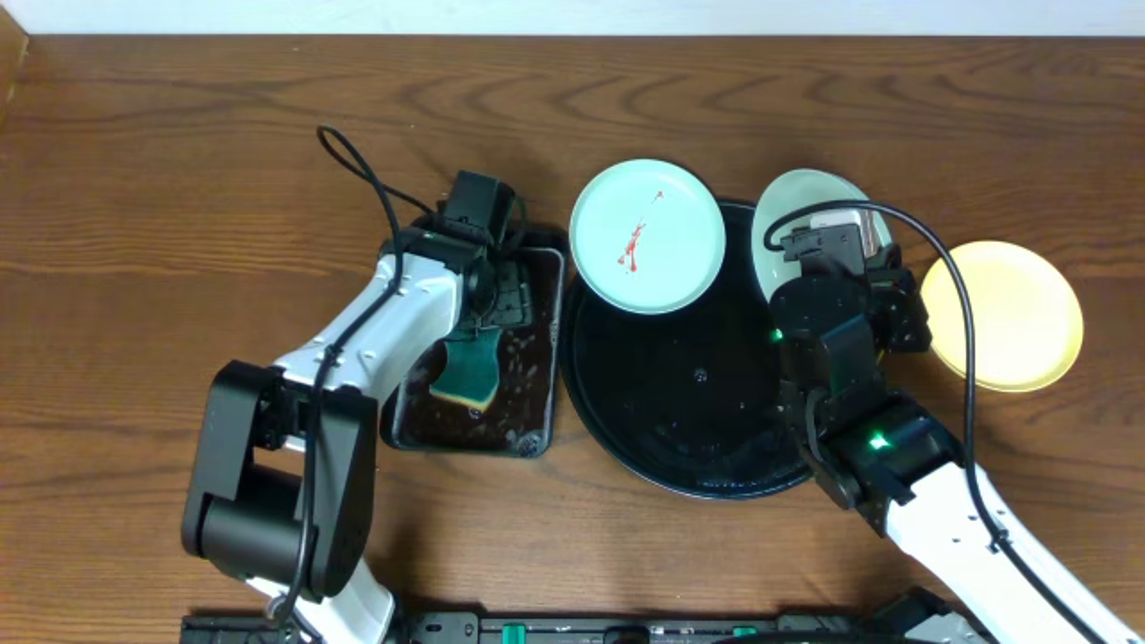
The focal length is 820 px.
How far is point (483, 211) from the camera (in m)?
0.708
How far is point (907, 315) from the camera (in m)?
0.637
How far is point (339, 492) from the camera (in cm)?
45.6
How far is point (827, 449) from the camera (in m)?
0.571
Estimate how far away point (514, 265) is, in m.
0.829
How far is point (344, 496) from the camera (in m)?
0.458
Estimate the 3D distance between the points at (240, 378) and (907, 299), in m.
0.476
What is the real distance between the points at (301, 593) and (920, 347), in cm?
49.1
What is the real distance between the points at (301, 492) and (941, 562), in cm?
39.3
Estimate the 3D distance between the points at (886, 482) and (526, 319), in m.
0.415
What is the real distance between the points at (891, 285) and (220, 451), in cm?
48.9
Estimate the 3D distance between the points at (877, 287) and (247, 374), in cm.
46.3
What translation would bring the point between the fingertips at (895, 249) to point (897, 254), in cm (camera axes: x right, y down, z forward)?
-0.1, 0.5, -0.7
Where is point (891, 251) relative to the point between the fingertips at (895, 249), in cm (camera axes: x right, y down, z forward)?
-1.1, 0.3, -1.9
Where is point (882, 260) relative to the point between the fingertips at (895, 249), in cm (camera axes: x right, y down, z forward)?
-3.0, 1.3, -4.9
